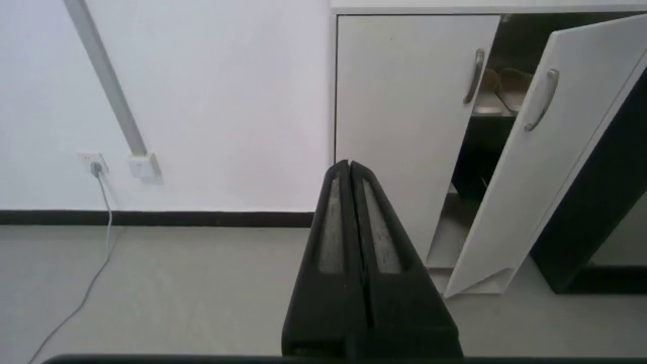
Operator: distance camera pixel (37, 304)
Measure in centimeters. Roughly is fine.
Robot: Close to 90 centimeters.
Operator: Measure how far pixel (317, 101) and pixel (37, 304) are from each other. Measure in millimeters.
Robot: It comes to 935 millimeters.
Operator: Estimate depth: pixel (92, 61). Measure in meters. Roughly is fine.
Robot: Roughly 0.73 meters.
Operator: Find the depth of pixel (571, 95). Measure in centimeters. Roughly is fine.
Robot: Pixel (571, 95) sits about 51 centimeters away.
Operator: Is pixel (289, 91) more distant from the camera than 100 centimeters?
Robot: No.
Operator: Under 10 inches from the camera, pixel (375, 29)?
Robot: No.
